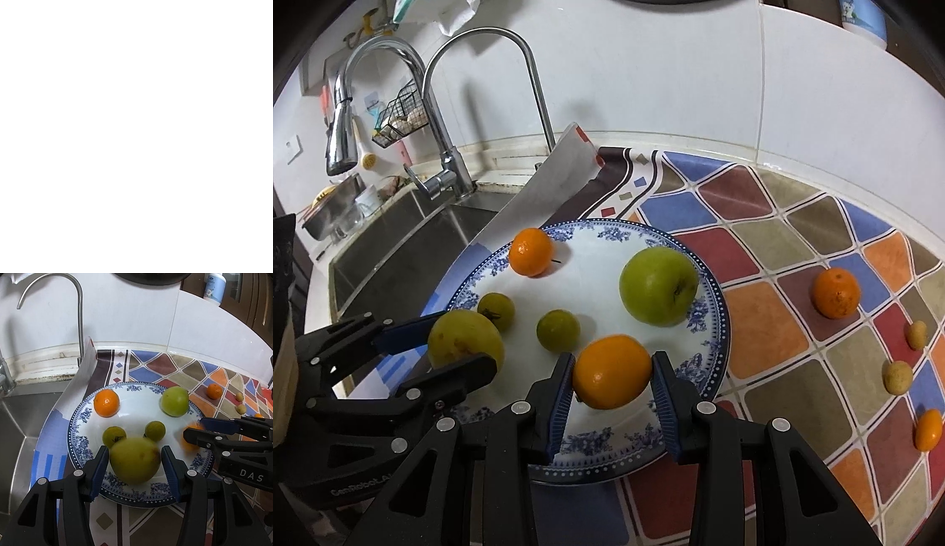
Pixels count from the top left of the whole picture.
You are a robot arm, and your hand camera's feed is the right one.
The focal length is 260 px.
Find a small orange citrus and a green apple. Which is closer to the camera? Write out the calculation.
Small orange citrus: pixel (531, 252), depth ≈ 19.7 cm
Green apple: pixel (658, 284), depth ≈ 14.4 cm
Depths: 14.4 < 19.7
Closer: green apple
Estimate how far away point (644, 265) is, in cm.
15.0
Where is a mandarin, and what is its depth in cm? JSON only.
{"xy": [835, 292], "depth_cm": 13.7}
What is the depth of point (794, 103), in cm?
16.8
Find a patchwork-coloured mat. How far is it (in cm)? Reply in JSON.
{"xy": [769, 234], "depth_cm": 22.3}
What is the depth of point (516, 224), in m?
0.259
